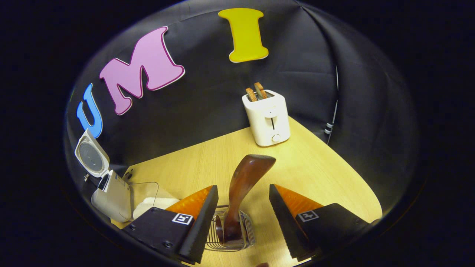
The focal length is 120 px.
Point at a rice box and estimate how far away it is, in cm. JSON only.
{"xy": [148, 202], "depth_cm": 24.1}
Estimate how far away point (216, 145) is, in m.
0.499
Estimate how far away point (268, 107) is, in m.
0.305
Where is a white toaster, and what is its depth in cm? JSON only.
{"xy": [266, 117], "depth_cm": 31.7}
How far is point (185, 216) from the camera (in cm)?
6.5
